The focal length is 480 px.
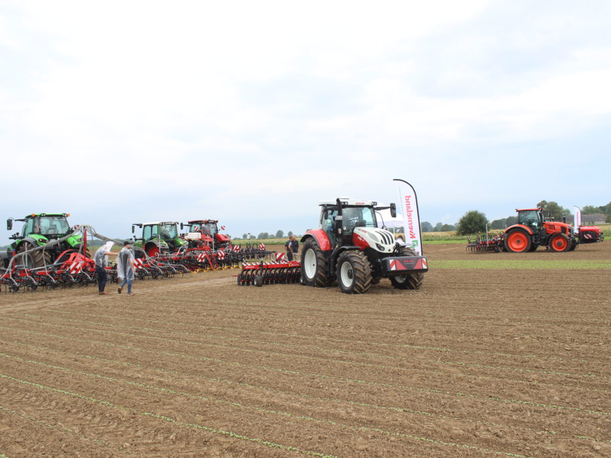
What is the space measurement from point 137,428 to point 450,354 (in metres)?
3.14

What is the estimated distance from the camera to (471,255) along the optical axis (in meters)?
22.3

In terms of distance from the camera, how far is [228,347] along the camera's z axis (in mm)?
5541

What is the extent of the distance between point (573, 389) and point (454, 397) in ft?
3.19

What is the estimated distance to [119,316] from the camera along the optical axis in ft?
25.5

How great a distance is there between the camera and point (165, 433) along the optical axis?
128 inches

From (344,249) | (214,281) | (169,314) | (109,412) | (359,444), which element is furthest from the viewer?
(214,281)

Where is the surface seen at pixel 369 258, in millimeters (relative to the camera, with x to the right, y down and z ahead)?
(1328, 613, 9866)

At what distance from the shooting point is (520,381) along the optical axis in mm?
4094

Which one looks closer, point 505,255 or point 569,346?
point 569,346

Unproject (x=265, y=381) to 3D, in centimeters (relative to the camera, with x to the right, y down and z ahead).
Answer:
(-36, 137, 427)

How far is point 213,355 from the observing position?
5.17m

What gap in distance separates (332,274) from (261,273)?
2193 millimetres

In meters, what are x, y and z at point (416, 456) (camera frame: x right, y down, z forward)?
(0.66, 1.36, 2.86)

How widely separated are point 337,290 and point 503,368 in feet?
19.6

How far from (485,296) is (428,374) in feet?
15.9

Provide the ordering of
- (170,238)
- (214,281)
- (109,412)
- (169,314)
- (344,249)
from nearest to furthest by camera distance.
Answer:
(109,412) → (169,314) → (344,249) → (214,281) → (170,238)

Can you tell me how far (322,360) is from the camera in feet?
16.1

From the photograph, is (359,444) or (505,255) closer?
(359,444)

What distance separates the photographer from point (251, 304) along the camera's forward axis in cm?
876

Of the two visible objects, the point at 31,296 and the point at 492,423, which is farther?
the point at 31,296

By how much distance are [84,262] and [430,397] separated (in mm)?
11023

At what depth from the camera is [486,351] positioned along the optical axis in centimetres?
505
